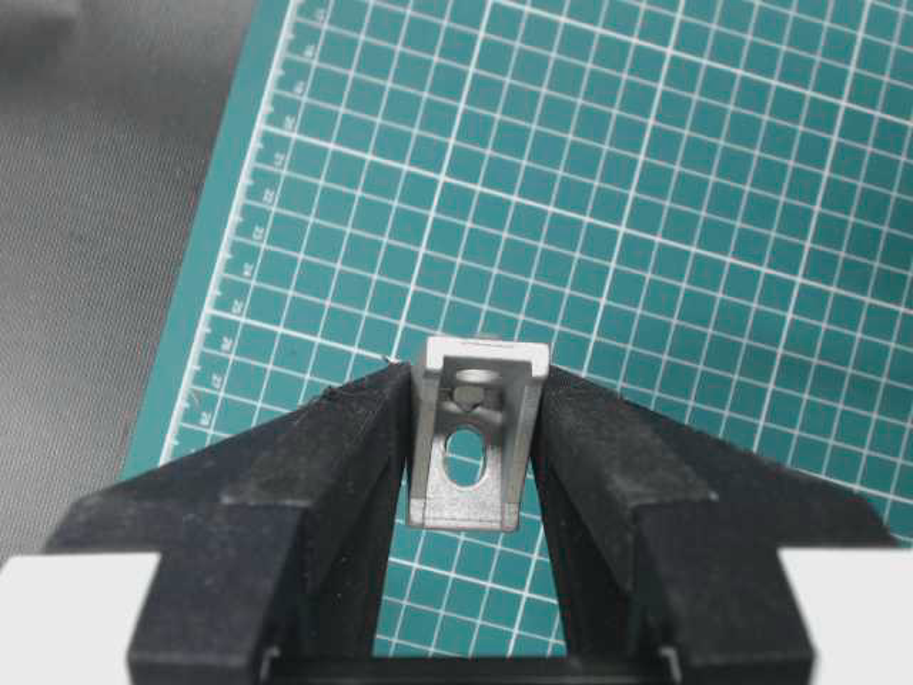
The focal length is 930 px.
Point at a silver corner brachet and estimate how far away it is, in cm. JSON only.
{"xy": [454, 388], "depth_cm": 15.3}
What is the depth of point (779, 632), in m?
0.06
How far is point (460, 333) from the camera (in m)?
0.23
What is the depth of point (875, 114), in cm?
24.3
